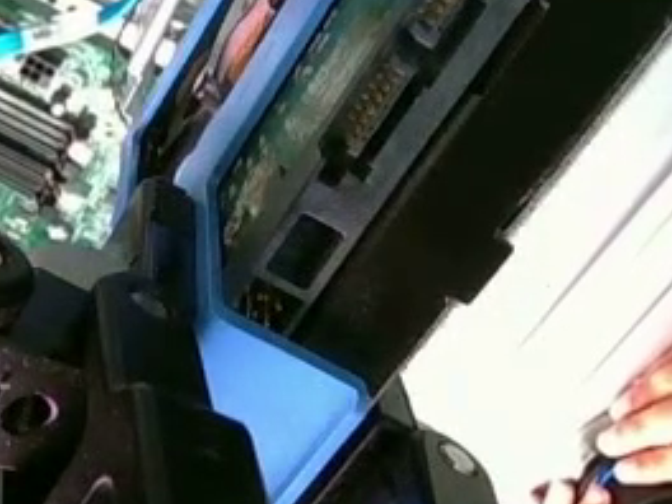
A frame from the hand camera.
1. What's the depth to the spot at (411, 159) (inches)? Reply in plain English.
Looks like 5.1 in.
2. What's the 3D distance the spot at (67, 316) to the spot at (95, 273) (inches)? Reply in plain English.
Roughly 0.5 in in a straight line.
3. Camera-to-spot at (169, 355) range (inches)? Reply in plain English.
About 4.3 in from the camera.
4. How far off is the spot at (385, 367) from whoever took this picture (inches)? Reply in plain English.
The depth is 5.5 in.
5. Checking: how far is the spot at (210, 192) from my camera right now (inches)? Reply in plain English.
Depth: 6.2 in.
